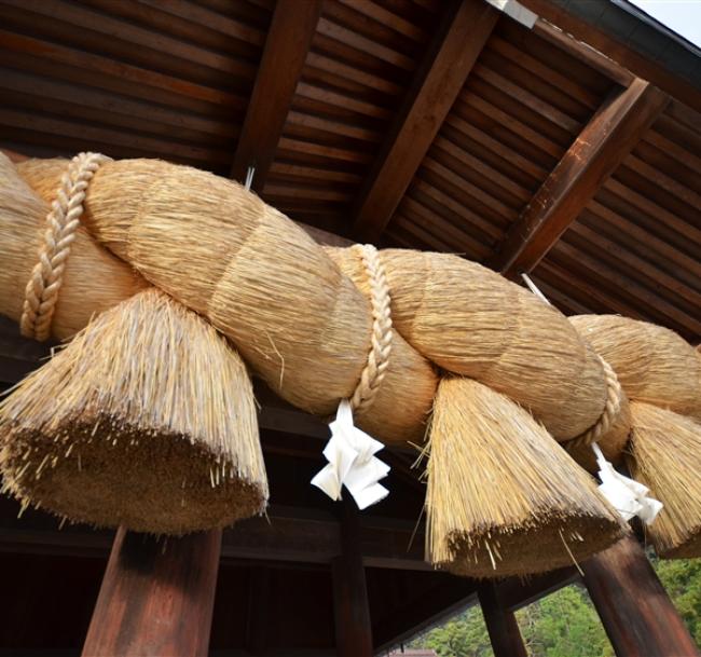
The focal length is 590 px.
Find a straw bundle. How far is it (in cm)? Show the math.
Pixel: (248, 283)
Edge pixels: (22, 163), (423, 419)
Span in pixels = sqrt((423 - 22)**2 + (419 - 163)**2) = 476 px
True span ~ 239.7 cm
Depth = focal length * true span / span in pixels = 590 * 239.7 / 476 = 297.1 cm
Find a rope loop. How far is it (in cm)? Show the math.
Pixel: (56, 246)
Edge pixels: (28, 337), (86, 153)
Span in pixels = sqrt((86 - 28)**2 + (337 - 153)**2) = 193 px
True span ~ 89.4 cm
Depth = focal length * true span / span in pixels = 590 * 89.4 / 193 = 273.3 cm
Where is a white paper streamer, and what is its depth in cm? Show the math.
Pixel: (352, 462)
Edge pixels: (339, 405), (363, 508)
Span in pixels = sqrt((363 - 339)**2 + (508 - 405)**2) = 106 px
True span ~ 55.2 cm
Depth = focal length * true span / span in pixels = 590 * 55.2 / 106 = 307.2 cm
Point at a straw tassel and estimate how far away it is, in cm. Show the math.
Pixel: (506, 490)
Edge pixels: (435, 404), (568, 563)
Span in pixels = sqrt((568 - 435)**2 + (563 - 404)**2) = 207 px
True span ~ 109.2 cm
Depth = focal length * true span / span in pixels = 590 * 109.2 / 207 = 311.2 cm
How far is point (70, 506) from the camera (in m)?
2.769
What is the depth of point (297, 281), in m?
2.974
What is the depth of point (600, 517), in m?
2.963
